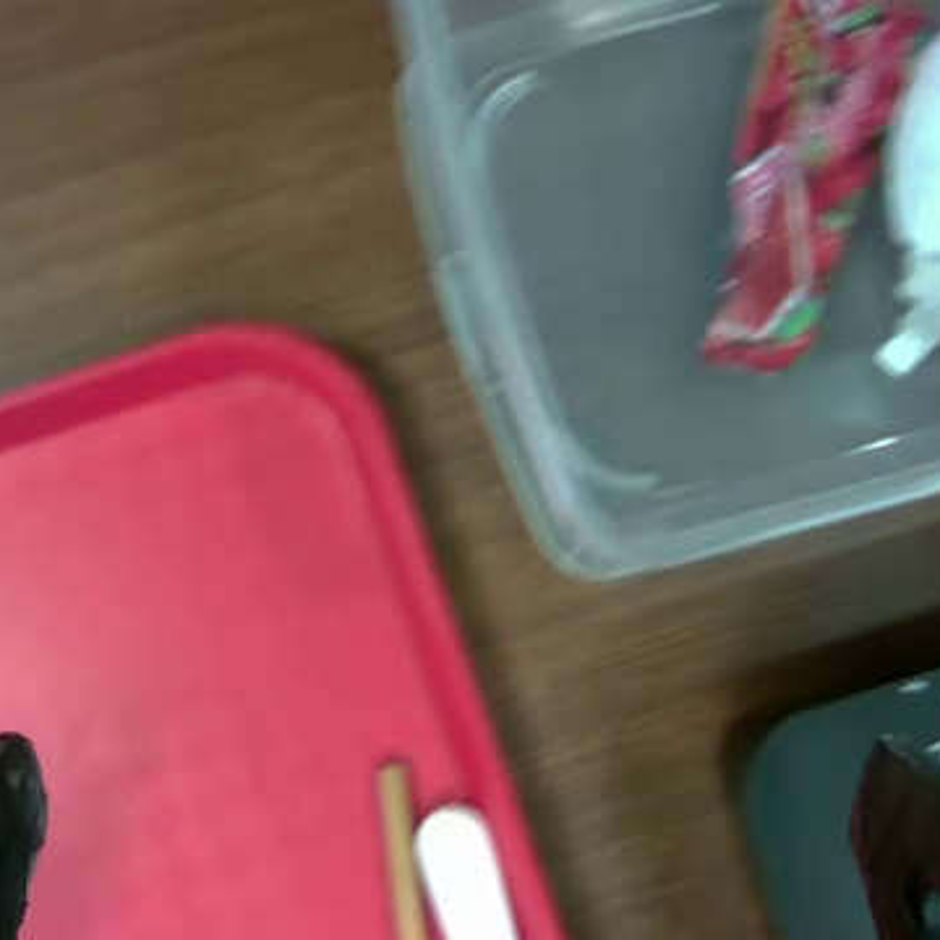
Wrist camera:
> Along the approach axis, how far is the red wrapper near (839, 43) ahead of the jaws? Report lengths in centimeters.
23.7 centimeters.
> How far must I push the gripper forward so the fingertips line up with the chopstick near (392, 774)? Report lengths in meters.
0.129 meters.
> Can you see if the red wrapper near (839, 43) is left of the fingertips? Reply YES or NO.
NO.
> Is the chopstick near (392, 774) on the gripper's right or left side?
Left.
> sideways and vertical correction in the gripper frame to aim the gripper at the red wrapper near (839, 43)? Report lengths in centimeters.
12.7 centimeters to the right / 8.3 centimeters up.
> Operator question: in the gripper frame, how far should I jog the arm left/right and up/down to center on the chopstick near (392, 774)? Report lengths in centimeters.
1.7 centimeters to the left / 12.6 centimeters down.
